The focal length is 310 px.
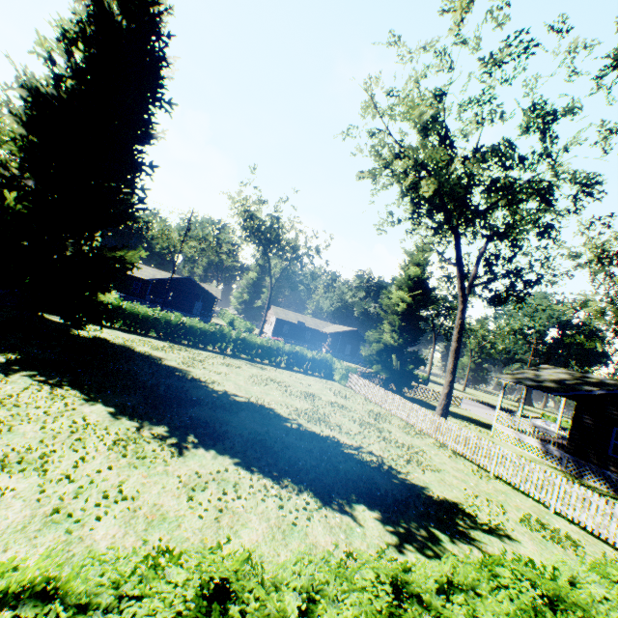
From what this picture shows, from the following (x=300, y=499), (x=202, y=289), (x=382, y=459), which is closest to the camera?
(x=300, y=499)

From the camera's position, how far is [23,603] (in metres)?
2.16

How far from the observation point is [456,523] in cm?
859

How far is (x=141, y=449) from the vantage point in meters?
7.73

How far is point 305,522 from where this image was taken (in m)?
6.71

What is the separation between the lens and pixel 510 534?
8.90 metres

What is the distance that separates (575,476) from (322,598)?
77.6 ft

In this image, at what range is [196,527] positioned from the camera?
18.5 ft

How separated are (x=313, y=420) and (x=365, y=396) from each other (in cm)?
1088

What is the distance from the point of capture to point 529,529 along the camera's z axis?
376 inches

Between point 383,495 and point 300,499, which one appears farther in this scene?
point 383,495

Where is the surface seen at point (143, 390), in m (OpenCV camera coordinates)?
(-6.34, 3.13, 11.84)

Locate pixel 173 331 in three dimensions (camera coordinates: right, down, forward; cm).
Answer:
(-1105, 185, 2517)

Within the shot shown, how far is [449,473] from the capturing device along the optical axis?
12602 millimetres

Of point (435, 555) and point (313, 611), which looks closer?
point (313, 611)

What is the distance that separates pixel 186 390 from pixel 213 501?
292 inches

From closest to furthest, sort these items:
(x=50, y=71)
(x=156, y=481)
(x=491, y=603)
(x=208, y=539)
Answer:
(x=491, y=603) < (x=208, y=539) < (x=156, y=481) < (x=50, y=71)

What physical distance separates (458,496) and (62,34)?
2659cm

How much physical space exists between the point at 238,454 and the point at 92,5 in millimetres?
22689

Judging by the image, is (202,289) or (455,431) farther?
(202,289)

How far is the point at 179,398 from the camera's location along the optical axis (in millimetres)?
11992

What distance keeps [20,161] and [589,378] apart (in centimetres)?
3826

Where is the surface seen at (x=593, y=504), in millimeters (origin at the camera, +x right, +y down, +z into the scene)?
(9714, 6679, 10555)
